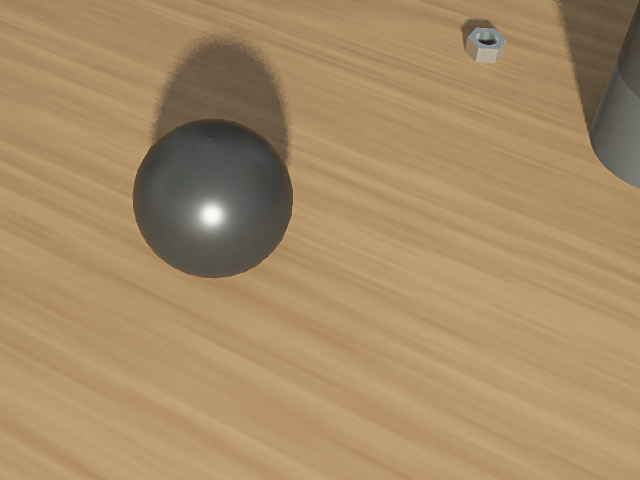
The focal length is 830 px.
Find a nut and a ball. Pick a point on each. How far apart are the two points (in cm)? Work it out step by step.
Nut: at (485, 45), depth ≈ 39.4 cm
Ball: at (212, 198), depth ≈ 27.0 cm
Gap in the image plane ≈ 13.8 cm
Depth gap = 39.4 − 27.0 = 12.4 cm
Distance = √(gap in the image plane² + depth gap²) = √(13.8² + 12.4²) = 18.6 cm
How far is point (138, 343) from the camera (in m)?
0.292
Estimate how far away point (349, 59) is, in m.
0.397
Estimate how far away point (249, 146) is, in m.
0.280
